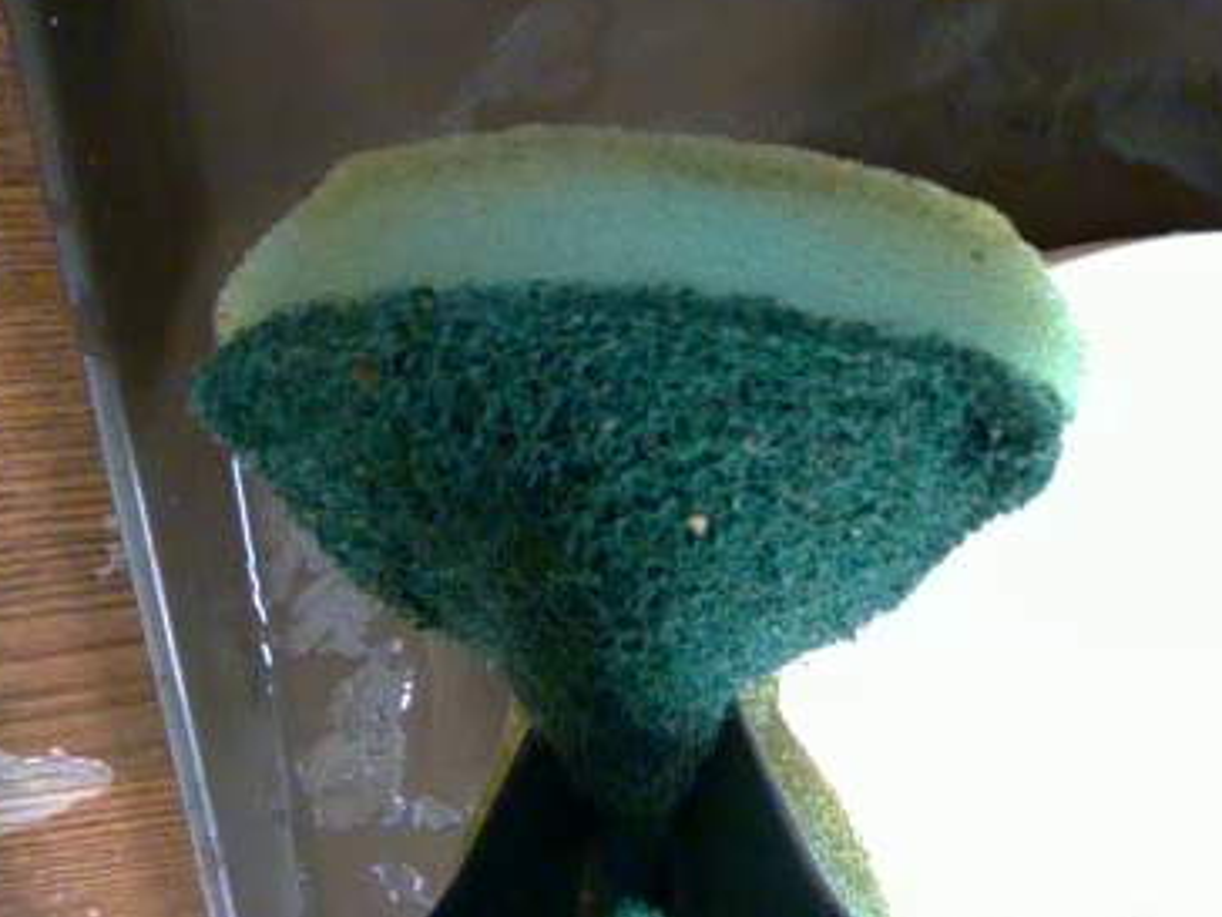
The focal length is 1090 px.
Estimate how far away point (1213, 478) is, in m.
0.200
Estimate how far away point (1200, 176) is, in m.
0.185
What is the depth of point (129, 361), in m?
0.141
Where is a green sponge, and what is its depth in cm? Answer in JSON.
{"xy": [636, 384], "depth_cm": 6.5}
